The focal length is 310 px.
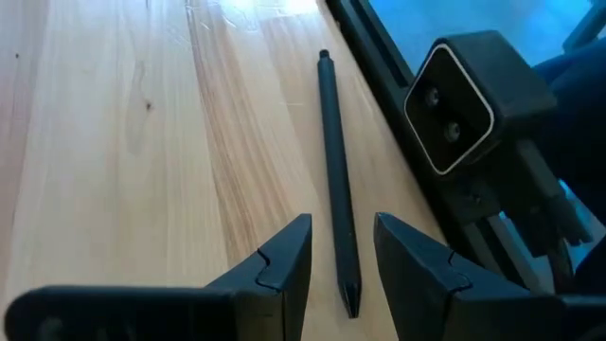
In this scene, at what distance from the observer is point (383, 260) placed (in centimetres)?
9.4

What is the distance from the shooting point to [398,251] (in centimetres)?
8.3

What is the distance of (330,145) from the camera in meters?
0.156

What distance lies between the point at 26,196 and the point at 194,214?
85 mm

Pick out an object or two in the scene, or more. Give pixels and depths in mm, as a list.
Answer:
- black pen (333, 162): 152 mm

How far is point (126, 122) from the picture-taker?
0.555 ft

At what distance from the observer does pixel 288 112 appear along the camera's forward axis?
172mm

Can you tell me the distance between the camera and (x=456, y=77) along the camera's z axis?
0.116 m

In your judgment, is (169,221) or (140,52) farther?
(140,52)

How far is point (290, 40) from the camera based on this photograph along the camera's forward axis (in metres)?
0.199

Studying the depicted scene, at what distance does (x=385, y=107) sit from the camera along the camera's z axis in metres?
0.172

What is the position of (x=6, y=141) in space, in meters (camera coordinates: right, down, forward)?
(-0.161, -0.017, 0.163)

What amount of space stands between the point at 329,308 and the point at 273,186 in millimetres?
61

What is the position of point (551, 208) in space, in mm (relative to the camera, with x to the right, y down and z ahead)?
(89, 13, 109)

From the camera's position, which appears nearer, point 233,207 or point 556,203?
point 556,203

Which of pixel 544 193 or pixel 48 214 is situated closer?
pixel 544 193

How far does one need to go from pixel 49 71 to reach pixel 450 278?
9.52 inches

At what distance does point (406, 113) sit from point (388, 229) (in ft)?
0.261
